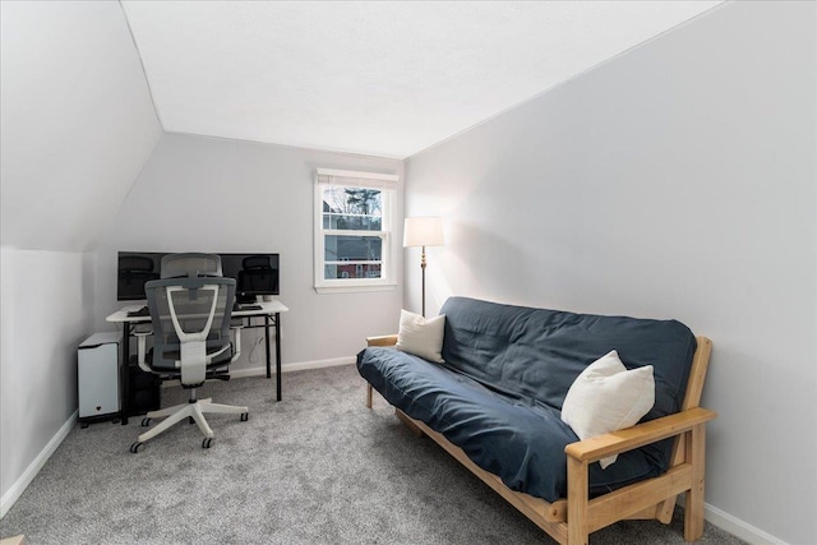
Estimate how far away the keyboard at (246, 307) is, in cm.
335.4
